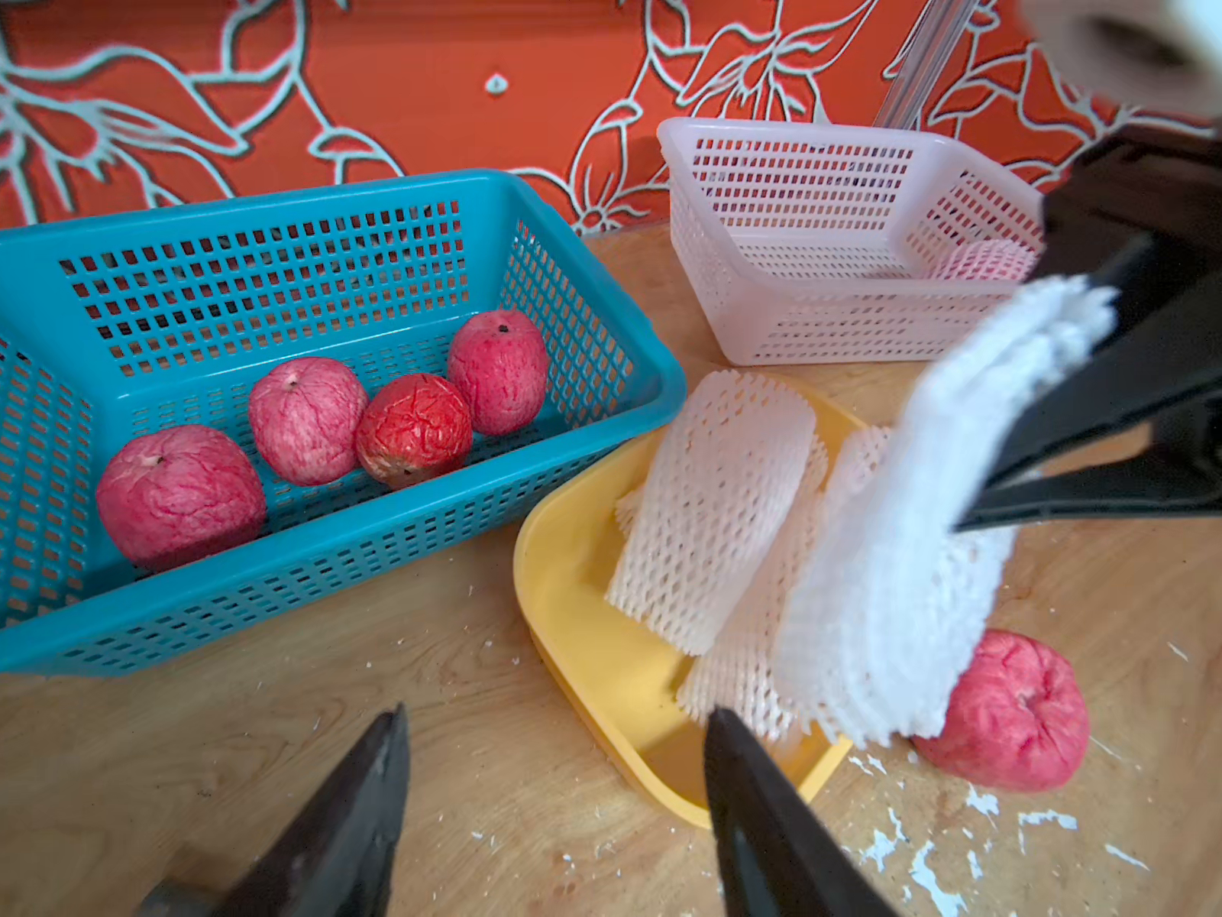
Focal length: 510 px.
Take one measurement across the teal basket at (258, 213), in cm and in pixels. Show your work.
Real span ~ 24.3 cm
Opposite edges: (195, 204), (261, 619)
Apparent span = sqrt((261 - 195)**2 + (619 - 204)**2) = 420 px
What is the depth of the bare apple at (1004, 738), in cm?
23.0
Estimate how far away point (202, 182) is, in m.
0.388
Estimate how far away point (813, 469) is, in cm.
26.0
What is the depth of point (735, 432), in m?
0.262
